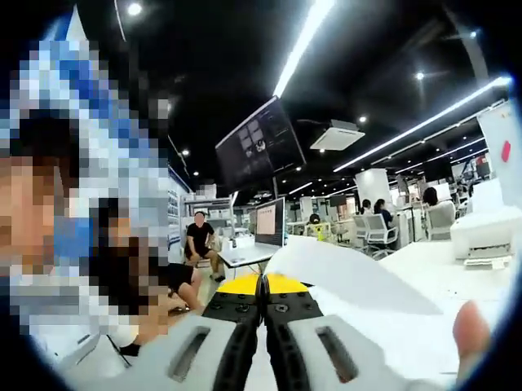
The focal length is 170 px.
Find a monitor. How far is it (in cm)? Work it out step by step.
Pixel: (271, 212)
Edges: (268, 244), (271, 201)
Span in the image = √((271 - 268)² + (244 - 201)²) = 43 px
True span ≈ 22.3 cm
Depth = focal length · true span / span in the image = 170 · 22.3 / 43 = 88.2 cm
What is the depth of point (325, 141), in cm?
324.6
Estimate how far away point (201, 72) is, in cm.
167.0
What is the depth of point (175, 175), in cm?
384.1
